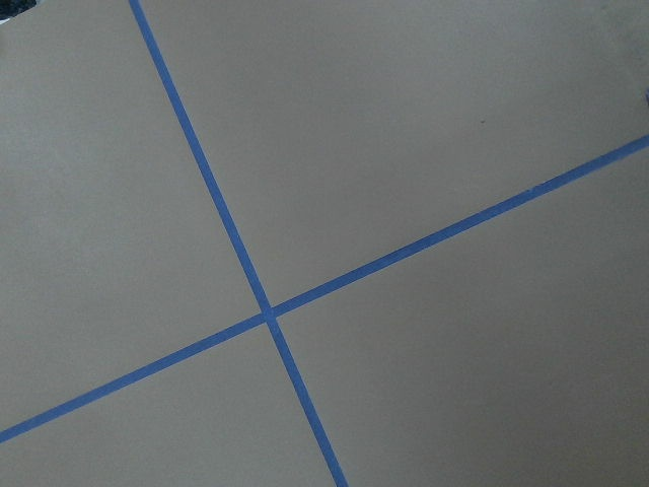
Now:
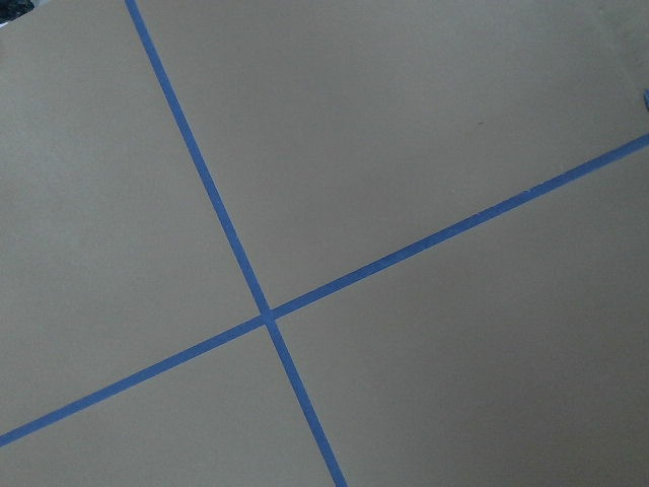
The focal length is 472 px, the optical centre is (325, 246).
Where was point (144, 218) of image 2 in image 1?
[145, 215]
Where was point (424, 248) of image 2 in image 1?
[425, 246]
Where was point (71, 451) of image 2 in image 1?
[71, 448]
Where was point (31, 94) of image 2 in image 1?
[33, 91]
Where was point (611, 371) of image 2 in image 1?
[612, 371]
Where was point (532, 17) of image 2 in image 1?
[535, 16]
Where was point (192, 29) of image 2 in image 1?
[194, 26]
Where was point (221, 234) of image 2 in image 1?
[222, 232]
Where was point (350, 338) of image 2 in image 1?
[350, 336]
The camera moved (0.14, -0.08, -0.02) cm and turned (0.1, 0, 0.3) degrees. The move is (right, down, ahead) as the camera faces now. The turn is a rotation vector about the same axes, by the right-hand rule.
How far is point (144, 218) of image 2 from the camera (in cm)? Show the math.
Same point in image 1: (145, 215)
Lens distortion: small
Corrected for the turn = (145, 215) rotated by (-0.1, 0, -0.3) degrees = (145, 217)
Parallax in x = 145 - 144 = 1 px, too small to triangulate
Estimated depth ≈ 46.7 cm
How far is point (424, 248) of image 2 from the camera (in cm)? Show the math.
Same point in image 1: (425, 246)
Lens distortion: small
Corrected for the turn = (425, 246) rotated by (-0.1, 0, -0.3) degrees = (425, 246)
Parallax in y = 246 - 248 = -2 px, too small to triangulate
Estimated depth ≈ 43.8 cm
